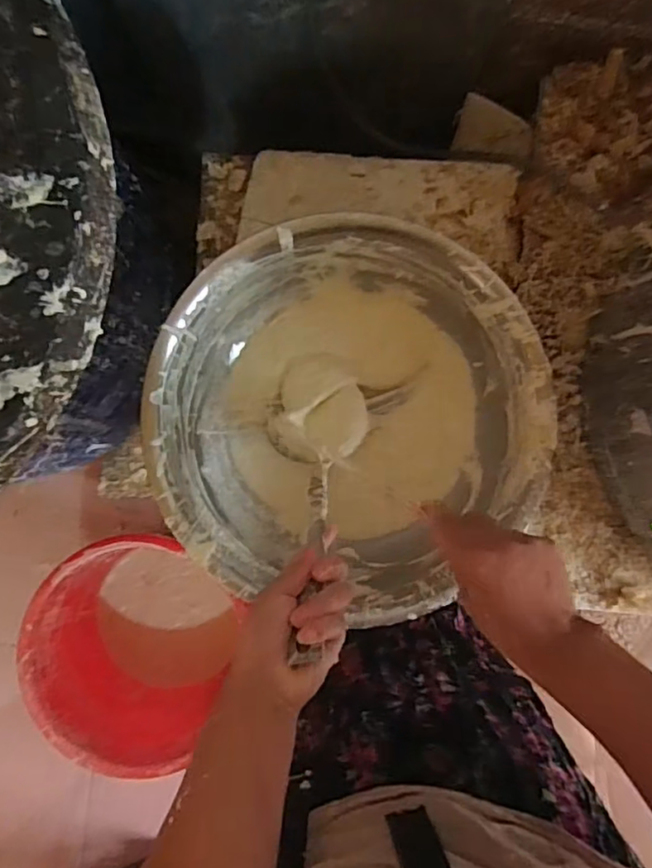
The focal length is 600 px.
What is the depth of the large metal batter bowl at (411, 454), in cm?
63.4
